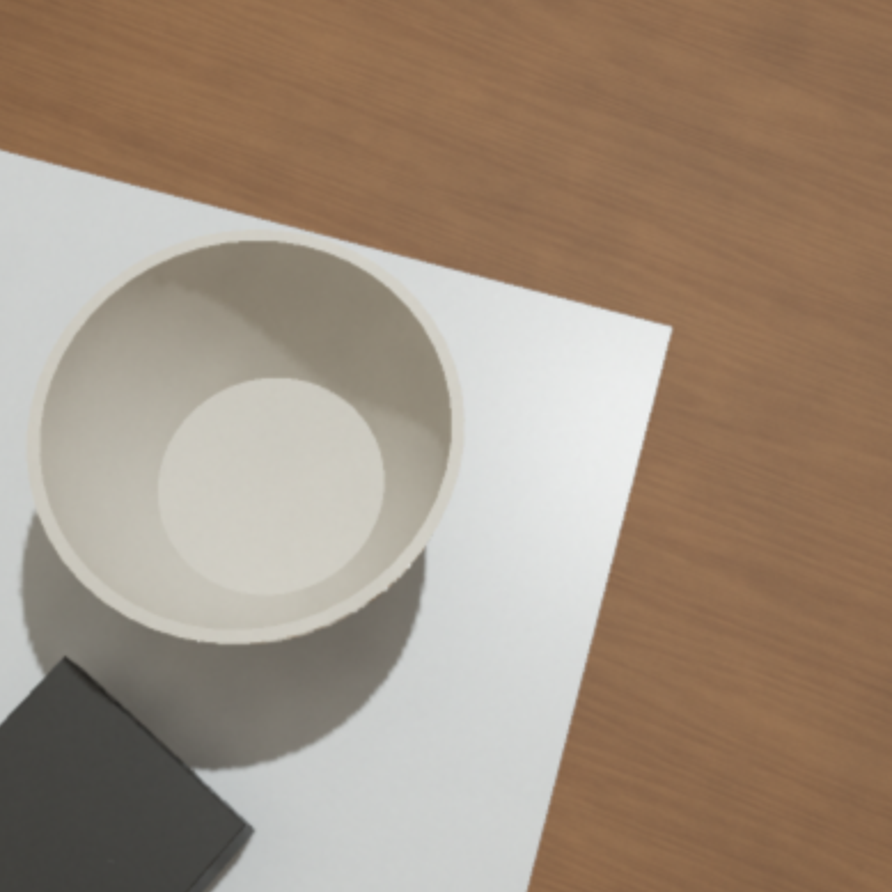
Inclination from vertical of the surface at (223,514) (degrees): 90
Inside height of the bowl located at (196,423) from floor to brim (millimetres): 50
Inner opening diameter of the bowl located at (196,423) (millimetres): 103
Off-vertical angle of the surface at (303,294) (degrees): 20
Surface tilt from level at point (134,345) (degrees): 70
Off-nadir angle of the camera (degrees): 18
